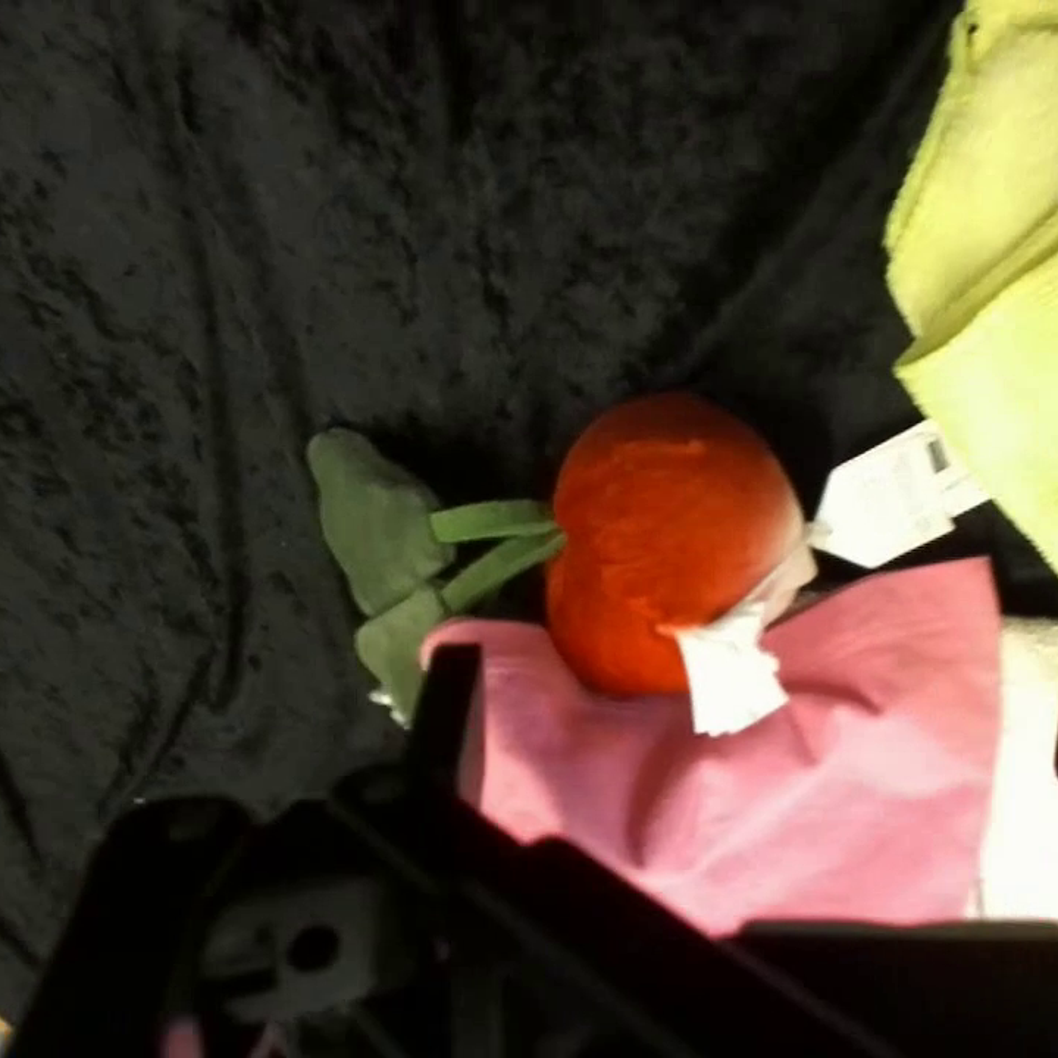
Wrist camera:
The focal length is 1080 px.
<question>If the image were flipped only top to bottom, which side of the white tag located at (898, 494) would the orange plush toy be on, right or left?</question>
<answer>Left.</answer>
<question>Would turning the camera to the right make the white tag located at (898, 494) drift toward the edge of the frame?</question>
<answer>No.</answer>
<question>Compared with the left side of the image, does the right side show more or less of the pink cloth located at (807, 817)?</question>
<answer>More.</answer>
